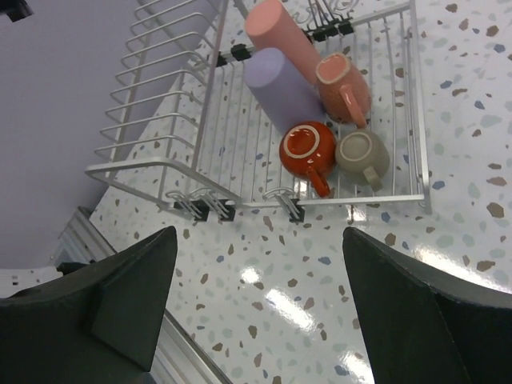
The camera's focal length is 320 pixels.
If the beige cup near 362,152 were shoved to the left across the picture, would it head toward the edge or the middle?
The middle

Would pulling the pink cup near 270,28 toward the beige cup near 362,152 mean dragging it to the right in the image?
Yes

